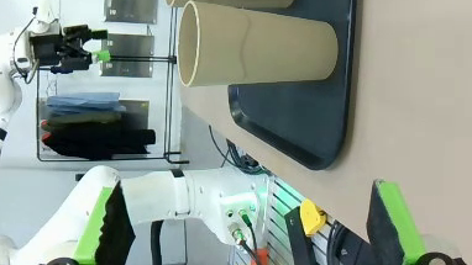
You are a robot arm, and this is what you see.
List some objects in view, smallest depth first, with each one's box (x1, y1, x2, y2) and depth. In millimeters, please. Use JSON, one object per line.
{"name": "beige cup", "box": [178, 1, 339, 86], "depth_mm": 413}
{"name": "dark hanging garment", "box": [41, 111, 122, 132], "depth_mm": 3830}
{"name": "blue hanging garment", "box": [46, 92, 126, 116], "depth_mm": 3937}
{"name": "dark hanging garment", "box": [42, 122, 156, 160], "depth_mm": 3947}

